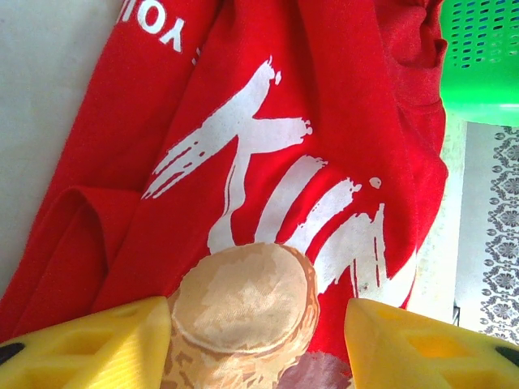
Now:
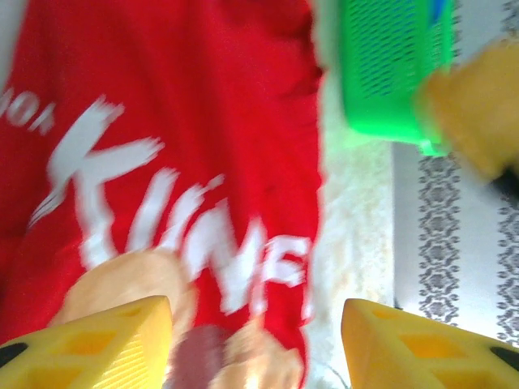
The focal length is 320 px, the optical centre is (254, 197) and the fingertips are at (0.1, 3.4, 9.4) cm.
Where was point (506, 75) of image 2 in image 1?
out of view
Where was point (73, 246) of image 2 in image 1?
[204, 223]
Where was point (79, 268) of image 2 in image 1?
[204, 250]
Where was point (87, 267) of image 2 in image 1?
[211, 251]
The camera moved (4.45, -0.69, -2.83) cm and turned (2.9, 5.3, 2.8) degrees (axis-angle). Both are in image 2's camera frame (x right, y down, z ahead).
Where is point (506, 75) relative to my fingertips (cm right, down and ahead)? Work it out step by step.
In image 1: out of view, so can't triangulate
Estimated depth ≈ 10.3 cm
Right of the camera = (x - centre x) × depth / focal length = (506 - 254) × 10.3 / 320 = 8.1 cm
Down from the camera = (y - centre y) × depth / focal length = (75 - 197) × 10.3 / 320 = -3.9 cm
Offset = (right, down, depth) - fingertips = (8.1, -3.9, 10.3) - (0.1, 3.4, 9.4) = (8.0, -7.3, 0.9) cm
Between the fingers? no
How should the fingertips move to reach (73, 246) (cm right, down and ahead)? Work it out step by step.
In image 1: (204, 223)
Lens distortion: small
Without the rotation = (204, 223) rotated by (-2.9, -5.3, -2.8) degrees = (175, 243)
Parallax in x = 175 - 73 = 102 px
Pixels from centre = 175 - 254 = -79 px
Depth = (focal length × move right - pixels from centre × move ahead) / parallax = (320 × 4.45 - (-79) × (-2.83)) / 102 = (1424 - 223.57) / 102 = 1200.43 / 102 = 11.8 cm
Right of the camera = (x - centre x) × depth / focal length = (73 - 254) × 11.8 / 320 = -6.7 cm
Down from the camera = (y - centre y) × depth / focal length = (246 - 197) × 11.8 / 320 = 1.8 cm
Offset = (right, down, depth) - fingertips = (-6.7, 1.8, 11.8) - (0.1, 3.4, 9.4) = (-6.8, -1.6, 2.4) cm
Between the fingers? no
